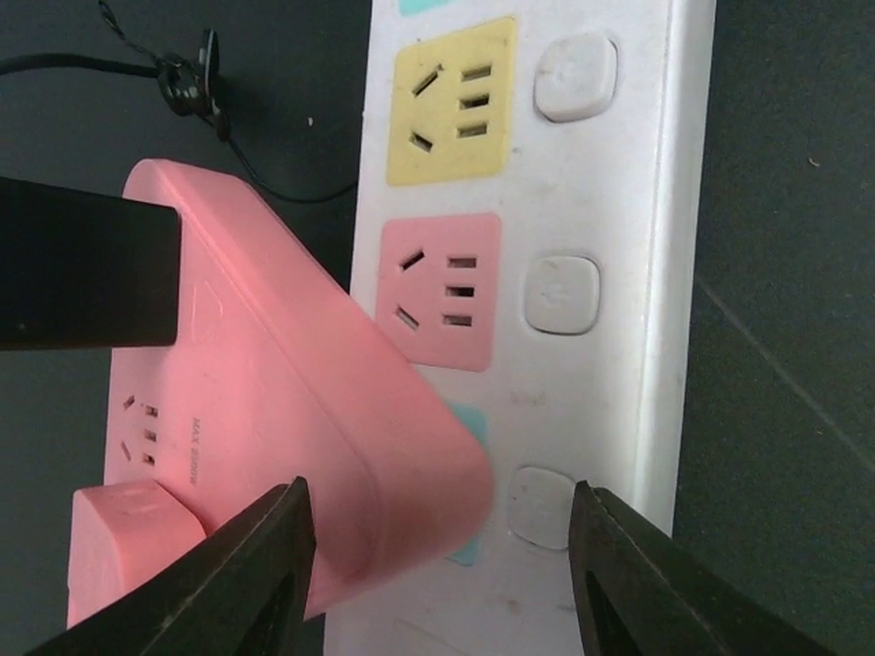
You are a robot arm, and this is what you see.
- From the wrist cam's point of view, where is the socket at column 454, row 78 relative to the gripper's aim, horizontally and vertically?
(A) 0.2 cm to the right, then 7.1 cm down (B) 0.2 cm to the right, then 7.1 cm up
- B
- Relative to the gripper, where exactly is the pink adapter: left/right, above/below, ahead/behind?
(A) 3.2 cm to the right, then 1.6 cm up, then 1.8 cm forward (B) 3.2 cm to the left, then 1.6 cm up, then 1.8 cm forward
- B
